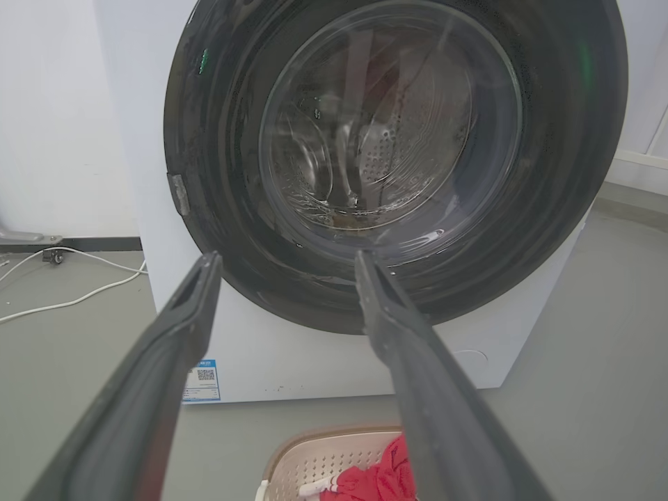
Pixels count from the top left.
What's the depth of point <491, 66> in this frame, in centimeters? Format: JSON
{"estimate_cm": 37.6}

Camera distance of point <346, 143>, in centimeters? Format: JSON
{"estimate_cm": 43.1}

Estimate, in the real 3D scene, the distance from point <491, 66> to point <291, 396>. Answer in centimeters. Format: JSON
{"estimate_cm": 60.0}

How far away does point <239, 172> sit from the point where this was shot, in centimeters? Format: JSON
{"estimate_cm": 37.7}

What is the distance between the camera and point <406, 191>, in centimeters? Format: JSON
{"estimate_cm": 48.0}

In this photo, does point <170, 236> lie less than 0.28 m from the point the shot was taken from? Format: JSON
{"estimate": false}

